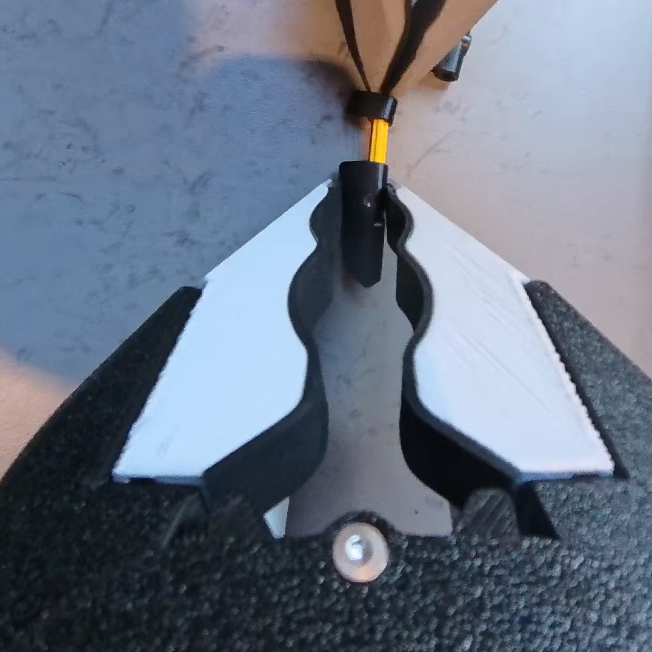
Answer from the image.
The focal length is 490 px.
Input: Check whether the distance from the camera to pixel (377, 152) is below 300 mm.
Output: Yes.
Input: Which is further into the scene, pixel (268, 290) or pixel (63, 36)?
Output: Pixel (63, 36), by depth.
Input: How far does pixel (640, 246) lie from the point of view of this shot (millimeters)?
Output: Depth: 159 mm.
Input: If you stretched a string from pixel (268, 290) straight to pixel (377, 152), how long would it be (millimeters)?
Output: Around 71 mm, point to point.
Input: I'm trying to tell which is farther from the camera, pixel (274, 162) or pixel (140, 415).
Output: Pixel (274, 162) is the more distant one.
